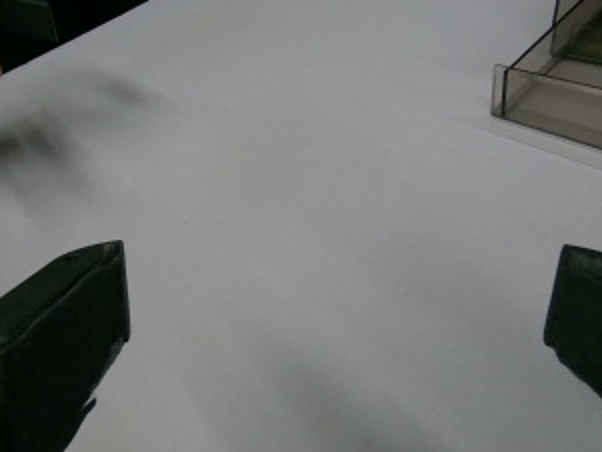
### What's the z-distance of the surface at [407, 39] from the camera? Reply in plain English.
Looking through the camera, the surface at [407, 39] is about 318 mm away.

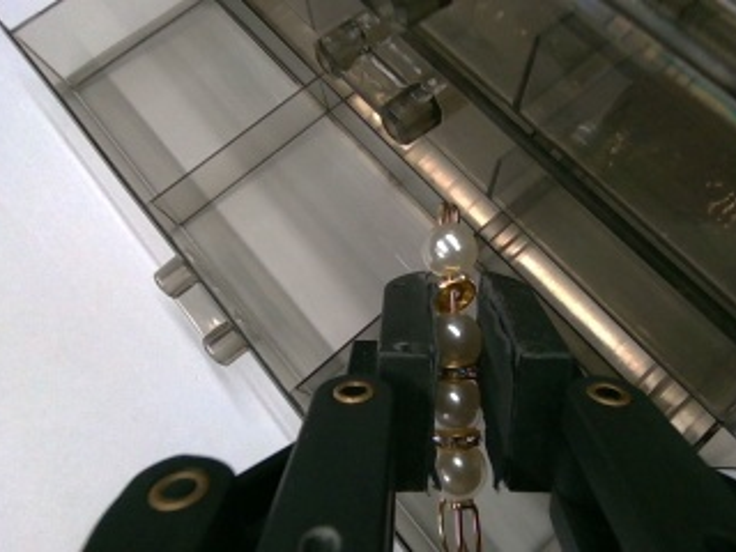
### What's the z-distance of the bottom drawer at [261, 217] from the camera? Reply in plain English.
Looking through the camera, the bottom drawer at [261, 217] is about 167 mm away.

